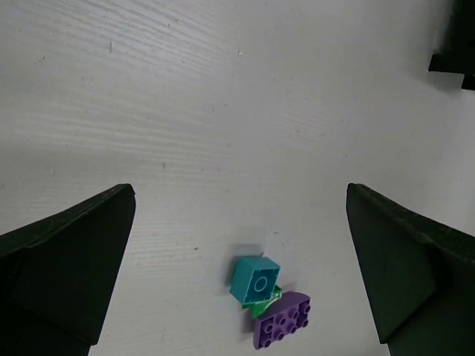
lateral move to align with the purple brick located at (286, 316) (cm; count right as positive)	+4
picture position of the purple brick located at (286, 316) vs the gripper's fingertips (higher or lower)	lower
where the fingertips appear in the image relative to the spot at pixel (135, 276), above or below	above
